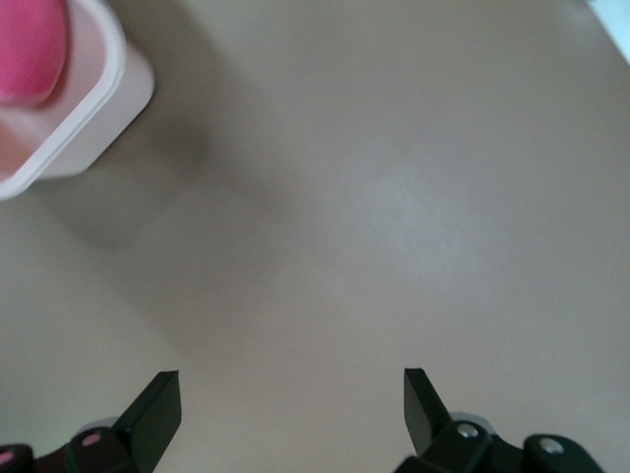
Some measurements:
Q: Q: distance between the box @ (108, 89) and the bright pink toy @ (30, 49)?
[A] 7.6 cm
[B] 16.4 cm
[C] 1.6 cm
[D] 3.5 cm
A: [B]
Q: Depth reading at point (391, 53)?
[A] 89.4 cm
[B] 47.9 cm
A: [B]
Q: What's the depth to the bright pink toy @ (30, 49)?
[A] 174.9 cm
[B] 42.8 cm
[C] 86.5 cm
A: [B]
